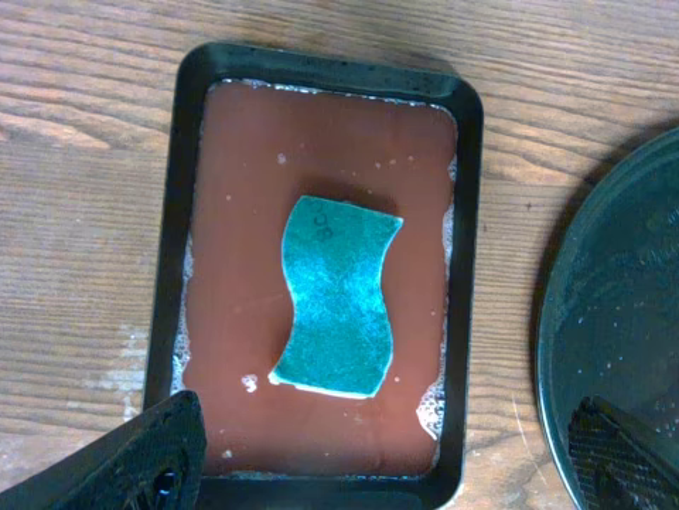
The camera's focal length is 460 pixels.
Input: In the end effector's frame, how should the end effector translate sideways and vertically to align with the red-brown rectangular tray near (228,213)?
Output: It's 10.4 cm to the left and 3.4 cm down in the gripper's frame.
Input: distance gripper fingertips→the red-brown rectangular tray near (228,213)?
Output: Close to 23.4 cm.
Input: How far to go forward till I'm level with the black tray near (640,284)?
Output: 22.5 cm or so.
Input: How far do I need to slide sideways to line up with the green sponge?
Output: 3.0 cm to the left, approximately.
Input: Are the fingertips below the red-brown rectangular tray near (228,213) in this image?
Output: Yes.
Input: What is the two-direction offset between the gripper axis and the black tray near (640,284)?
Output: To line the gripper up with the black tray near (640,284) in its own frame, it should move 18.6 cm to the right and 9.6 cm down.
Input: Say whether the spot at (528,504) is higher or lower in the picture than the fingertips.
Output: In the picture, the spot at (528,504) appears lower than the fingertips.
